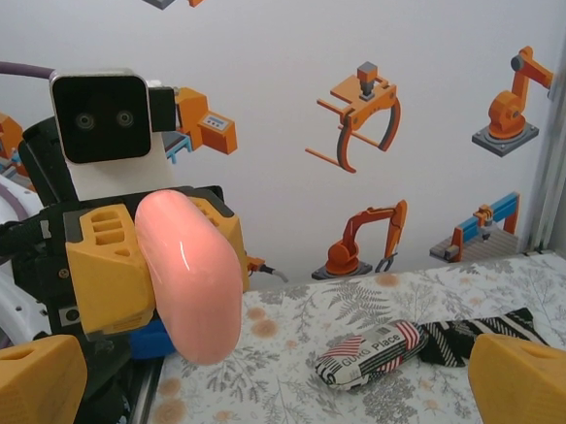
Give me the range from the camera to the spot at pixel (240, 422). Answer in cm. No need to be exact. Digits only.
44

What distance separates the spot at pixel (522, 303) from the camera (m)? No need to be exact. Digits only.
0.60

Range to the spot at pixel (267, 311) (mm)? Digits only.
625

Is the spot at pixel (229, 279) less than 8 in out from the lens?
yep

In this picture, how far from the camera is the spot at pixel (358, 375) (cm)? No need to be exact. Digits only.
46

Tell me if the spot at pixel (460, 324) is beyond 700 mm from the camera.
nope

